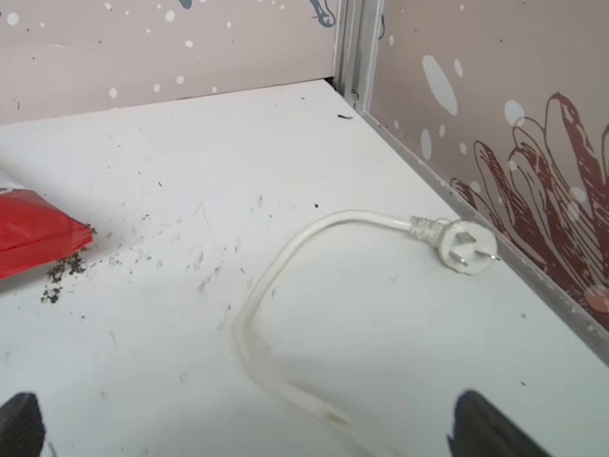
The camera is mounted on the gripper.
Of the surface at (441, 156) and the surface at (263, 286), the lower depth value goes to the surface at (263, 286).
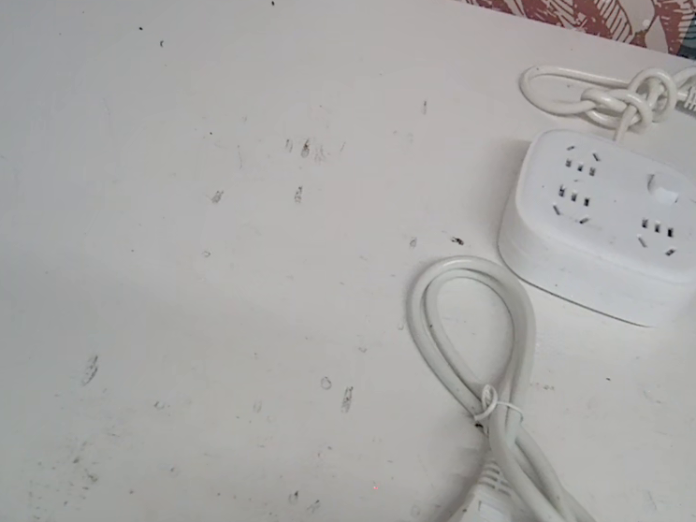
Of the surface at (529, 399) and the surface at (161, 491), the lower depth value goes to the surface at (161, 491).
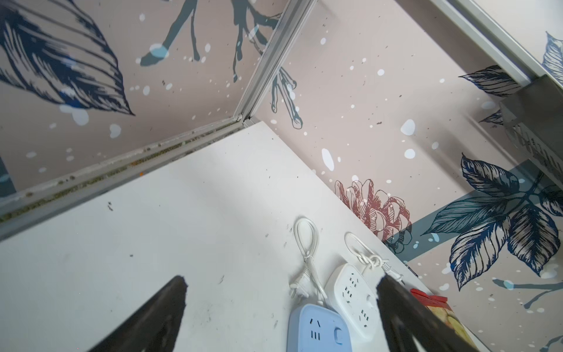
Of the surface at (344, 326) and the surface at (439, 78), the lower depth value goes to the surface at (344, 326).
